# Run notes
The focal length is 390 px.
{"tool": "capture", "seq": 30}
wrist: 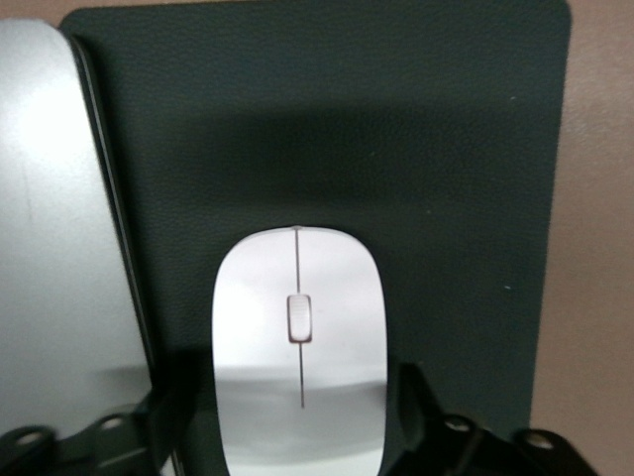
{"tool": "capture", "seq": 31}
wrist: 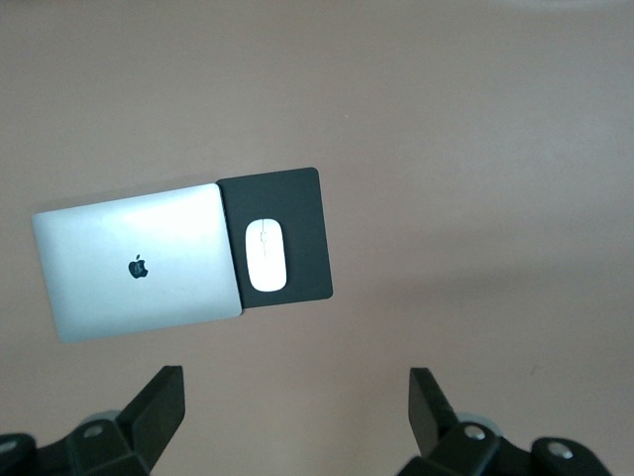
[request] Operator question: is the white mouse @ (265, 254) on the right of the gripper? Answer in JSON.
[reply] {"result": false}
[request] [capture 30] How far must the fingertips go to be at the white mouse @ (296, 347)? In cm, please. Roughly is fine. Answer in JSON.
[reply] {"result_cm": 5}
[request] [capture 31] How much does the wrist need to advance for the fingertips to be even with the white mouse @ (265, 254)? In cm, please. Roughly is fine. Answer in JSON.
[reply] {"result_cm": 43}
